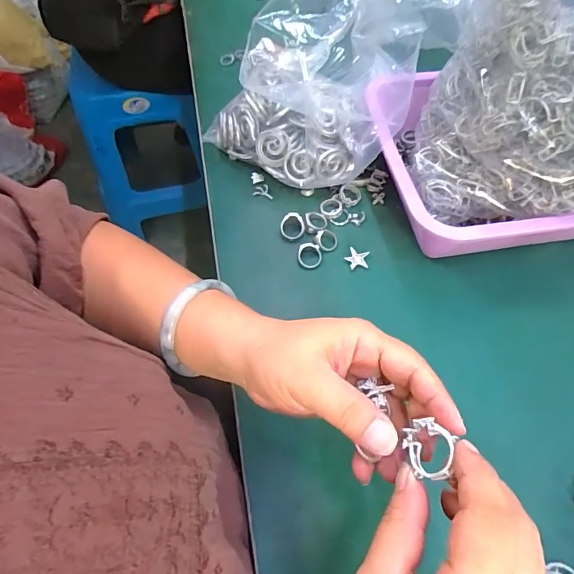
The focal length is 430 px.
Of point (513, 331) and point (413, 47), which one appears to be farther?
point (413, 47)

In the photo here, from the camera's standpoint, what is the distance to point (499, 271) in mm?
412

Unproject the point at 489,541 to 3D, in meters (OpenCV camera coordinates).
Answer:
(0.077, 0.095, 0.165)

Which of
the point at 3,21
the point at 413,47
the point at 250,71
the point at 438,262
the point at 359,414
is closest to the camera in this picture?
the point at 359,414

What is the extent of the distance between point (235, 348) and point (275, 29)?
0.852 feet

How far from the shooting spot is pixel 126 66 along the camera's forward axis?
0.83 m

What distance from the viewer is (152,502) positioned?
0.677 feet

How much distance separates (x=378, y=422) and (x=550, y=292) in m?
0.28

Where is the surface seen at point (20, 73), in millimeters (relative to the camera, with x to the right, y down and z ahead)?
(-829, -669, 1336)

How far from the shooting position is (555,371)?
36.3 centimetres

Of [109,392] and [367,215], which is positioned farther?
[367,215]

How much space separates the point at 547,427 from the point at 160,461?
0.987 feet

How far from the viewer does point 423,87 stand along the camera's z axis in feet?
1.47

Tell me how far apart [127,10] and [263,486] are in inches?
32.26

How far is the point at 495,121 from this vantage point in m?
0.30

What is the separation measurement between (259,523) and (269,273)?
20.5 cm

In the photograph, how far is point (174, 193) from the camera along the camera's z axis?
1171 millimetres

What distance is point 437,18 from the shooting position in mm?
548

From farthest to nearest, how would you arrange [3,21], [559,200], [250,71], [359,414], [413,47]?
[3,21], [413,47], [250,71], [559,200], [359,414]

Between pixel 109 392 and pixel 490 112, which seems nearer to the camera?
pixel 109 392

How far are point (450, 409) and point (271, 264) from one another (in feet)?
0.78

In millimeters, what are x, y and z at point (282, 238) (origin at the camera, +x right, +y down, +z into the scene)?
(-4, -50, 428)

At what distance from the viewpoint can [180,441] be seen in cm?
23.5
